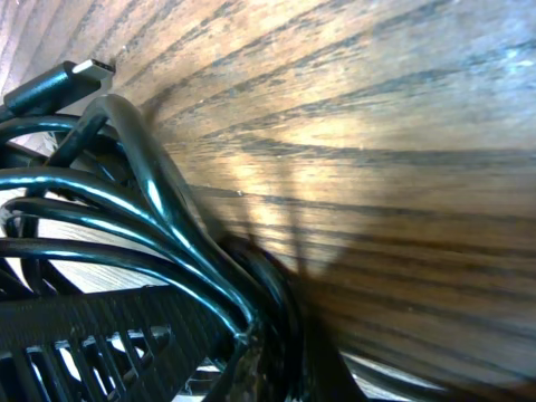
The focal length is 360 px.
What move in the gripper's own frame would carry the fingertips to the black plug? A rough figure will do.

left 63 mm, up 59 mm, forward 32 mm

